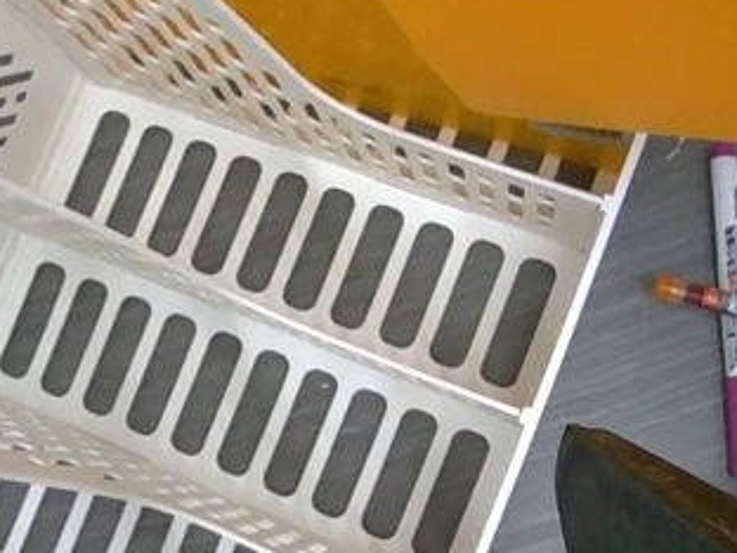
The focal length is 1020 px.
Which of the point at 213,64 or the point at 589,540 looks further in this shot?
the point at 213,64

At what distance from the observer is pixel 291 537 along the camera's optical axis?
0.413m

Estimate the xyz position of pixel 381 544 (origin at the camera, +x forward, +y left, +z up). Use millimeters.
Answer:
(442, -5, -116)

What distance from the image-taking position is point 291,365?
0.461 meters

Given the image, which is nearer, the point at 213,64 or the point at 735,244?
the point at 213,64

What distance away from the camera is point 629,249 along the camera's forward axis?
45.6 centimetres

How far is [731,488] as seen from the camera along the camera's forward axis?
433mm

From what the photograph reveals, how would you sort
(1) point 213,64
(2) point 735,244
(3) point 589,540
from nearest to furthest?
(3) point 589,540, (1) point 213,64, (2) point 735,244

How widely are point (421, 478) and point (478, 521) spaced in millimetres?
30

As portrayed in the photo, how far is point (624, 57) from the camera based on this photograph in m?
0.275

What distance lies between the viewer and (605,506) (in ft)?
0.422

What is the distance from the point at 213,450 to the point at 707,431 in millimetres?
212

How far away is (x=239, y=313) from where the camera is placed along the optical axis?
46.0 centimetres

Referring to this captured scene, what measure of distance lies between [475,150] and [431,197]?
33 millimetres

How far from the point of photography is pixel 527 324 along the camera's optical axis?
45.4 centimetres

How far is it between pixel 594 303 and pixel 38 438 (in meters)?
0.241

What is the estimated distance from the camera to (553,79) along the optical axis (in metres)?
0.298

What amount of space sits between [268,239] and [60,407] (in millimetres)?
126

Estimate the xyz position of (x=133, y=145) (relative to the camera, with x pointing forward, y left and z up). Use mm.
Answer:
(489, 115, 63)

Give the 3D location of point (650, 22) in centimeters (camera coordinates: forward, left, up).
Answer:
(25.5, -6.7, 6.1)

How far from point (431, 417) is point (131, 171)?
185 mm

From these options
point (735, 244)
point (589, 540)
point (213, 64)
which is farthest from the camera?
point (735, 244)

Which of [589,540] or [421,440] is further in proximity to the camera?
[421,440]
